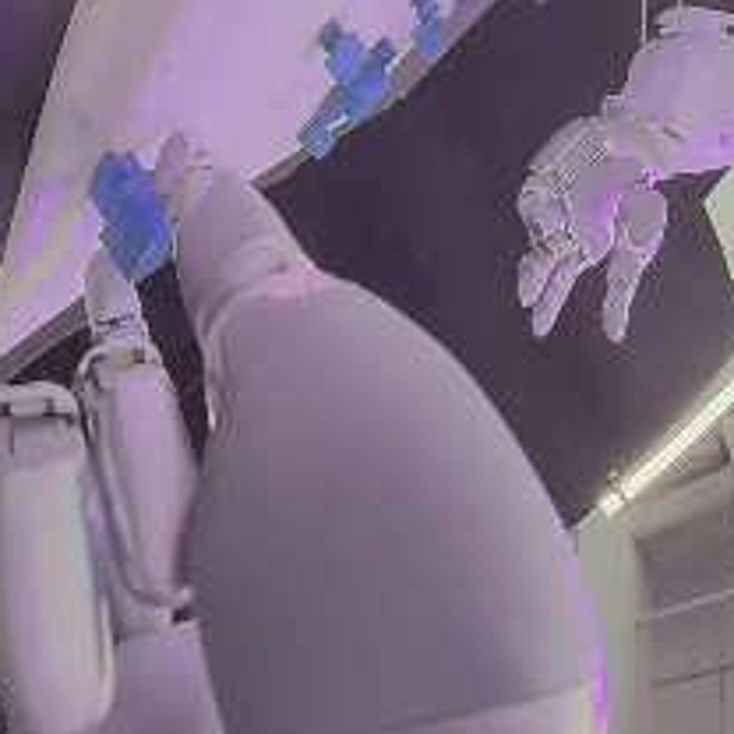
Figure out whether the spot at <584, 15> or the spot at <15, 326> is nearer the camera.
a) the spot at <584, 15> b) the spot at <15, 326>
b
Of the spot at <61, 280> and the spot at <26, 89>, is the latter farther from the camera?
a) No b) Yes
a
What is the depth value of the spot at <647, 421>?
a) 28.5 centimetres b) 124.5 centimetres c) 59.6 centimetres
b
